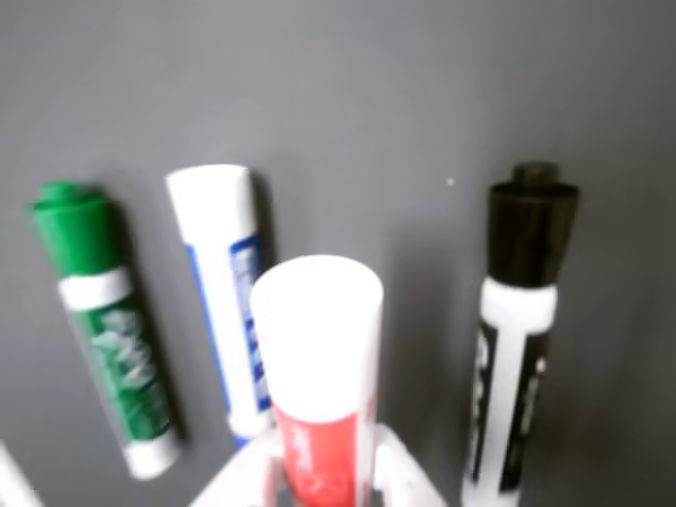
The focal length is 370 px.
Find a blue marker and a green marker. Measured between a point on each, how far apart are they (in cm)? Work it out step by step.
Blue marker: pixel (212, 195), depth ~ 9.1 cm
Green marker: pixel (71, 216), depth ~ 10.6 cm
Difference across the image ~ 4.6 cm
Depth difference = 10.6 - 9.1 = 1.5 cm
Distance = sqrt(difference across the image**2 + depth difference**2) = sqrt(4.6**2 + 1.5**2) = 4.8 cm
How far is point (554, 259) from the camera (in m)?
0.081
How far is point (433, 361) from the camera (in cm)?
11.7
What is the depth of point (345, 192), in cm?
9.9
